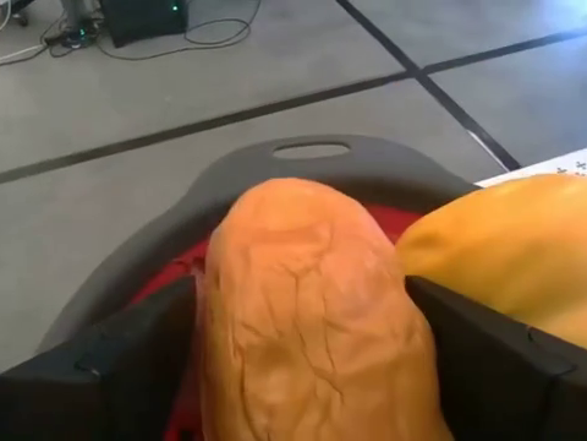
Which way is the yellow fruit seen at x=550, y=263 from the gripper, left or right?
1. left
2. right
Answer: 2
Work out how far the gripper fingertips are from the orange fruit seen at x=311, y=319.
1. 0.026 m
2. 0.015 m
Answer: 1
